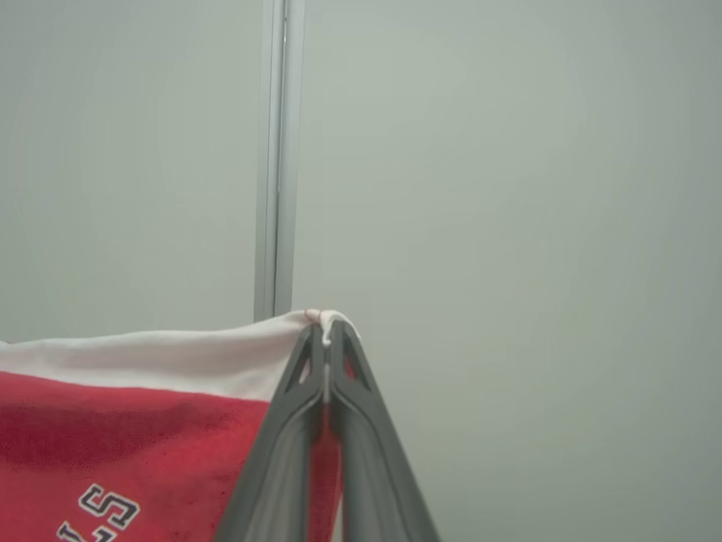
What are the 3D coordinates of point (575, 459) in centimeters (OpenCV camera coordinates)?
(35.4, 31.2, 62.0)

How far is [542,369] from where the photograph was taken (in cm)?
62.3

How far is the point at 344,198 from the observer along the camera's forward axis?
640mm

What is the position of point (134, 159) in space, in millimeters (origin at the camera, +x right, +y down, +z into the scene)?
(-417, -207, 658)

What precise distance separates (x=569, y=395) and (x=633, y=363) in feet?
0.36

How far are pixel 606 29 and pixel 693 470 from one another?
2.311 feet

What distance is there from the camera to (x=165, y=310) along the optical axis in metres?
0.66

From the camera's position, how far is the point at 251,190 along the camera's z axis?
2.137 feet

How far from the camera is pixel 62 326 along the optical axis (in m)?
0.67

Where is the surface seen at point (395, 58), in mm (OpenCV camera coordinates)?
(53, -340, 628)

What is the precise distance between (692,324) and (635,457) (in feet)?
0.75

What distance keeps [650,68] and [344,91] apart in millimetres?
463

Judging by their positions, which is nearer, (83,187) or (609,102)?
(609,102)

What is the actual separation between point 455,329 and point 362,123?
1.225 feet

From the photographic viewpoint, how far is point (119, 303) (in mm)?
663

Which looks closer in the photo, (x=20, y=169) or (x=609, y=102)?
(x=609, y=102)

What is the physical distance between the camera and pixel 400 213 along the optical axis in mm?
635

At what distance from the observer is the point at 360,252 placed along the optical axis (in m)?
0.64

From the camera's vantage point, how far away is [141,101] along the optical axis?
2.142 ft

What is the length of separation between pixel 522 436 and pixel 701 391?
0.28 metres
